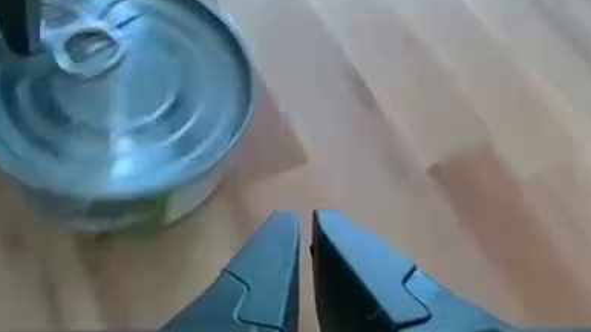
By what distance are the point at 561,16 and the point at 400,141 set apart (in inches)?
6.08

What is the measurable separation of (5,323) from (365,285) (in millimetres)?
114

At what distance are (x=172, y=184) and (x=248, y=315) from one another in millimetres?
79

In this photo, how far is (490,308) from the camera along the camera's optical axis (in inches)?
7.16

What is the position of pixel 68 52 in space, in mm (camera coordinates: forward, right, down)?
(138, -66, -33)

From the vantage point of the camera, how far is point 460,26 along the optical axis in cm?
25.7

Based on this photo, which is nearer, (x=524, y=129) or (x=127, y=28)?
(x=127, y=28)

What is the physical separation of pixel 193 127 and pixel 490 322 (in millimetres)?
101

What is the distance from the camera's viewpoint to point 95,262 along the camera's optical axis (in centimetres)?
15.0

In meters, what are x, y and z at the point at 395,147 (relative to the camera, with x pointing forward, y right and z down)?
(0.206, 0.040, -0.008)

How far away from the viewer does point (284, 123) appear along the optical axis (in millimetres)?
196

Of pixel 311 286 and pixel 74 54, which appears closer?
pixel 74 54

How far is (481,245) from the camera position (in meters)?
0.194

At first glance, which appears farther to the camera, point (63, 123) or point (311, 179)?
point (311, 179)

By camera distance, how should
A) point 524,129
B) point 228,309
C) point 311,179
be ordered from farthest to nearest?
point 524,129 → point 311,179 → point 228,309

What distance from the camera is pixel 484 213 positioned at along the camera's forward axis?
0.662 feet

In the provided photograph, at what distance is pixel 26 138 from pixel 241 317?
0.097 meters

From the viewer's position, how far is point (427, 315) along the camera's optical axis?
63mm

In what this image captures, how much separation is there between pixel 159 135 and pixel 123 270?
0.045m

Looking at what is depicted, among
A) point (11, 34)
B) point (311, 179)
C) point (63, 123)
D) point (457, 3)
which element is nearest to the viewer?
point (11, 34)

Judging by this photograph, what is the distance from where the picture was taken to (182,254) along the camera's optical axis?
0.159 meters

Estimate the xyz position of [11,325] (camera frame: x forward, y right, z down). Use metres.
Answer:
(0.135, -0.079, 0.044)

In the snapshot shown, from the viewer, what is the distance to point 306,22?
0.228 m
